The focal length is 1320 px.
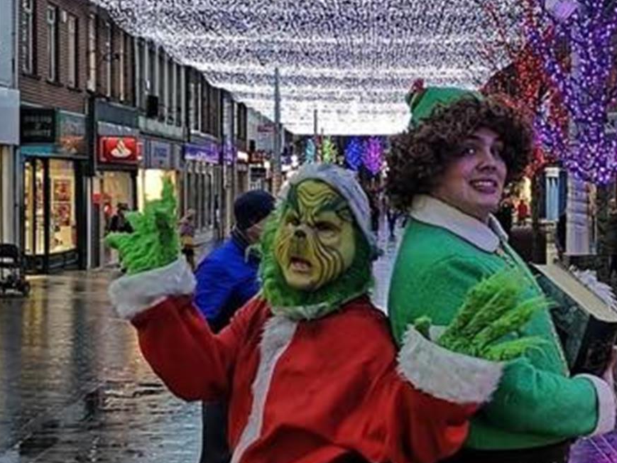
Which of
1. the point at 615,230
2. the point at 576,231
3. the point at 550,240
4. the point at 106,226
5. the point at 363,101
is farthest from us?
the point at 363,101

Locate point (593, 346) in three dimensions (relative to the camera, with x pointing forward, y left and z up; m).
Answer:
(3.14, -0.69, -0.28)

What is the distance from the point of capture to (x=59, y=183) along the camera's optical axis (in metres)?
30.7

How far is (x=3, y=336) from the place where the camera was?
55.3ft

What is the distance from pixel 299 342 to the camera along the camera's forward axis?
3.09 meters

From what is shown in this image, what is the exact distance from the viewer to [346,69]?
3894 cm

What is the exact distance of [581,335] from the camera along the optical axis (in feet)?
10.3

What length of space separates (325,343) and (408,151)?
0.54 metres

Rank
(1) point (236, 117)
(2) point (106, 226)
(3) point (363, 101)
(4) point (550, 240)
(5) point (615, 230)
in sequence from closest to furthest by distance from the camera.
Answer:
(5) point (615, 230) → (2) point (106, 226) → (4) point (550, 240) → (3) point (363, 101) → (1) point (236, 117)

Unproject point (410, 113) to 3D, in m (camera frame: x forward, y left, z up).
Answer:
(3.47, -0.27, 0.31)

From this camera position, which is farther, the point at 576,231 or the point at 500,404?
the point at 576,231

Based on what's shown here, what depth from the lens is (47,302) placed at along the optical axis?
22005 mm

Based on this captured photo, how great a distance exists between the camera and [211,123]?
6048 cm

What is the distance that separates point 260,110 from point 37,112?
41.7 metres

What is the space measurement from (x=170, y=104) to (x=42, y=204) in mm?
18587

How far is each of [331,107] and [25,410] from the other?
4876cm

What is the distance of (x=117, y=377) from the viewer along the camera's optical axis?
13.1 metres

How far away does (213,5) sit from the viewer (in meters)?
25.2

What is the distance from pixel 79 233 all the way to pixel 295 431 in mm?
29704

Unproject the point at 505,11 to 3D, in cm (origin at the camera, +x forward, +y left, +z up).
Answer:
(2720, -409, 458)

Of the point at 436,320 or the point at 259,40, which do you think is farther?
the point at 259,40

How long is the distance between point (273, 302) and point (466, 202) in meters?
0.52

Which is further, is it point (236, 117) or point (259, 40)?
point (236, 117)
